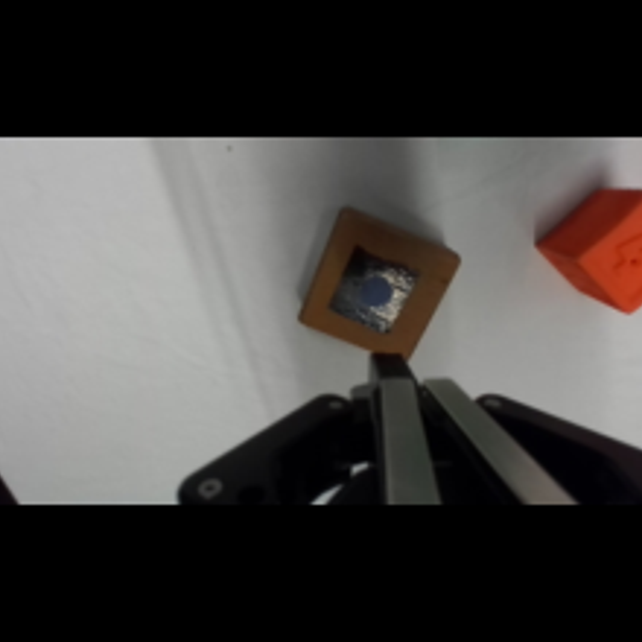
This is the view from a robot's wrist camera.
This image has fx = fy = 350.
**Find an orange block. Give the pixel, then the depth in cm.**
(605, 252), 22.5 centimetres

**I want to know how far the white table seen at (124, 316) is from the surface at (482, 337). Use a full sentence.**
The distance of the white table seen at (124, 316) from the surface at (482, 337) is about 31.2 centimetres.

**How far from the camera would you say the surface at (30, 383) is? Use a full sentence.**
The range from the camera to the surface at (30, 383) is 34.1 centimetres.

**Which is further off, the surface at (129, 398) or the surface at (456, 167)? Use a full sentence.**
Of the surface at (129, 398) and the surface at (456, 167), the camera is farther from the surface at (129, 398).

